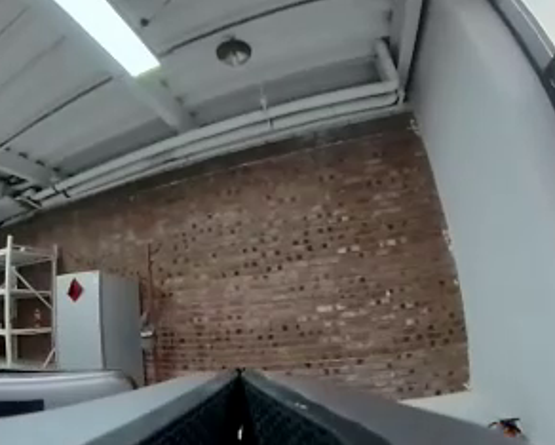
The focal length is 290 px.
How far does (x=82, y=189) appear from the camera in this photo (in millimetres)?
2600

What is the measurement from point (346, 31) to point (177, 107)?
1437 mm

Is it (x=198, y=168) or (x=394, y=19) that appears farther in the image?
(x=198, y=168)

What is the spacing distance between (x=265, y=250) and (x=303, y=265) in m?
0.32

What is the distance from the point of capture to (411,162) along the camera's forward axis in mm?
2128

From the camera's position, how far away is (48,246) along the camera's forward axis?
288.5 cm

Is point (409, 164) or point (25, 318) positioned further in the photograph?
point (25, 318)

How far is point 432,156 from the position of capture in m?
2.03

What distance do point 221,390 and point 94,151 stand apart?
10.777ft

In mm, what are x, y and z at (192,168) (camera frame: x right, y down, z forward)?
(-785, -511, 2581)

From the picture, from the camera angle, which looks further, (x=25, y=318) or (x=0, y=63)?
(x=25, y=318)

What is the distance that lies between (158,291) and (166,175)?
1.11m

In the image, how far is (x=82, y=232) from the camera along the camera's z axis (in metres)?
2.77

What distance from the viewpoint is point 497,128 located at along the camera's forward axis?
1133 mm

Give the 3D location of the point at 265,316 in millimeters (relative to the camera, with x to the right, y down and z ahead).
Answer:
(-87, 716, 2118)

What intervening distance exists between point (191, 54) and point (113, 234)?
75.22 inches

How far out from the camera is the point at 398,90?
75.51 inches

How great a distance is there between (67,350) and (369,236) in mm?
2516

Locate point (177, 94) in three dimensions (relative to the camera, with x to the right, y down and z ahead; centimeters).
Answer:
(-80.5, -106.7, 216.4)

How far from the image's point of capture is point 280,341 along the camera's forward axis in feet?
6.72

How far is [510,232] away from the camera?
117.7cm
